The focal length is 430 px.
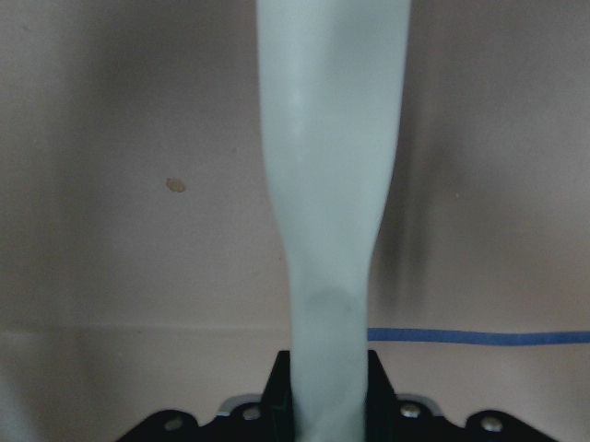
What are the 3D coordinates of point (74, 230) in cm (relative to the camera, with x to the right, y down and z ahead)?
(-12.3, 0.4, 23.6)

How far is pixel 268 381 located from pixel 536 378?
25.1cm

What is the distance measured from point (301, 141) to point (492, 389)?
25.6 centimetres

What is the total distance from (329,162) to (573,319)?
235mm

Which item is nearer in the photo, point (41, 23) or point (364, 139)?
point (364, 139)

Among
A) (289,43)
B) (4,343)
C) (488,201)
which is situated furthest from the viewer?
(4,343)

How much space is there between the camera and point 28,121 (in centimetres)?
21.1

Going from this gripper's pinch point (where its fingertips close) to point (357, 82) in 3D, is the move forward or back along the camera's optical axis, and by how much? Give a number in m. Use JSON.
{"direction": "back", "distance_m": 0.018}

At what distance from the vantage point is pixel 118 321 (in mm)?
262

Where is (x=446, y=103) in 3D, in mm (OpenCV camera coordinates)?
(76, -61, 218)

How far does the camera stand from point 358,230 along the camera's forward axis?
5.77 inches

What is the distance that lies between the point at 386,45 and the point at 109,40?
131mm

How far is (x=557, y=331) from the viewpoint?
284mm

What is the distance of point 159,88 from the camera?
0.208m

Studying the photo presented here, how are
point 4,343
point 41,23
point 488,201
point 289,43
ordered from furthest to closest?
point 4,343 → point 488,201 → point 41,23 → point 289,43

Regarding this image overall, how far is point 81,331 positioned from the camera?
26.3 centimetres

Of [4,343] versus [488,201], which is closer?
[488,201]

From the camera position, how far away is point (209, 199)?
233 millimetres

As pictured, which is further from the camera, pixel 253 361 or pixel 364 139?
pixel 253 361

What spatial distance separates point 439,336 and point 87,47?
0.260 metres

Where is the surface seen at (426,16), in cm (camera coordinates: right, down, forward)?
(6.1, -9.7, 20.1)

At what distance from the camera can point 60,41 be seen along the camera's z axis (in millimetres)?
197

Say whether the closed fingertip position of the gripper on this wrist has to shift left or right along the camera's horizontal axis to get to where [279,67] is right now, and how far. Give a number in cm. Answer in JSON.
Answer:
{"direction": "left", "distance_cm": 1.8}

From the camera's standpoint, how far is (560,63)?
21.3 cm

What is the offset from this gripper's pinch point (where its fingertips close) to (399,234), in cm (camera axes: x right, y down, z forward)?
(4.7, -5.1, 8.8)

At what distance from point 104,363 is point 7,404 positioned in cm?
7.7

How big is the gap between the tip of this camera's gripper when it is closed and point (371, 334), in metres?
0.123
